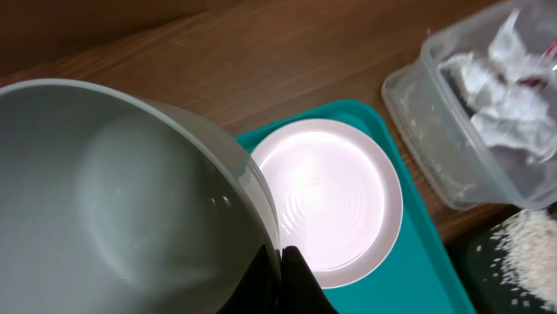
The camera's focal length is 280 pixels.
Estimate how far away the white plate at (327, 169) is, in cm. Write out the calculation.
Real size ~ 18.0 cm
Edge pixels: (309, 119), (361, 277)
Size in pixels = sqrt((361 - 309)**2 + (277 - 119)**2) = 166 px
Distance = focal length * real size / size in pixels = 280 * 18.0 / 166 = 30.4 cm
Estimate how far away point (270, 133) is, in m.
0.339
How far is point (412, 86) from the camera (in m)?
0.361
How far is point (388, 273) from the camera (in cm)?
32.0
